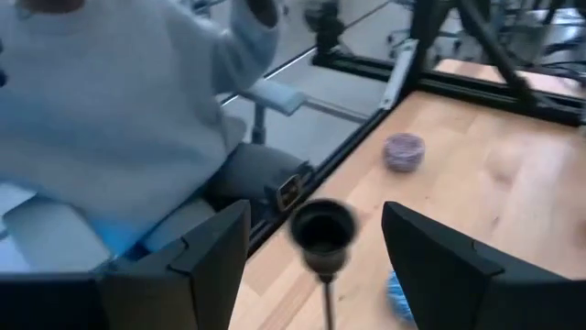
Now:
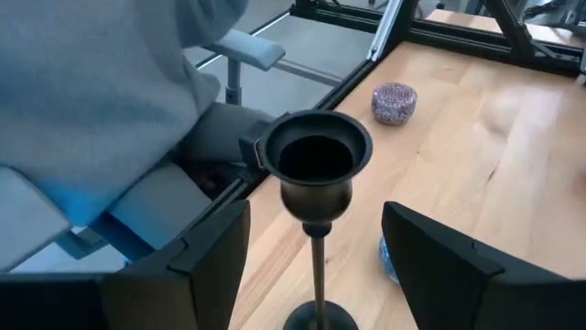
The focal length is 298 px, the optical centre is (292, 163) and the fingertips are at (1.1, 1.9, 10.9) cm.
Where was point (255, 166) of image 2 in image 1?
[276, 208]
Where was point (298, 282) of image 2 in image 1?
[313, 320]
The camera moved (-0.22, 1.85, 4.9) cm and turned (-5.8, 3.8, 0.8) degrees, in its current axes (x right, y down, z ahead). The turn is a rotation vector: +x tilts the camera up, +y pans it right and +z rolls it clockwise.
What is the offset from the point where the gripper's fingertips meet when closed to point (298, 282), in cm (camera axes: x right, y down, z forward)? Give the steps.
Match in image 1: (313, 320)
Lens distortion: small
With the camera's turn undone = (313, 320) rotated by (5.8, -3.8, -0.8) degrees = (295, 283)
Disparity in x = 295 − 298 = -3 px, too small to triangulate
Estimated depth ≈ 28.7 cm
Right of the camera ≈ 0.7 cm
Down from the camera ≈ 11.6 cm
From the fingertips = (right, down, depth) − fingertips = (0.7, 11.6, 28.7) − (1.1, 1.9, 10.9) = (-0.4, 9.7, 17.8) cm
Between the fingers? no
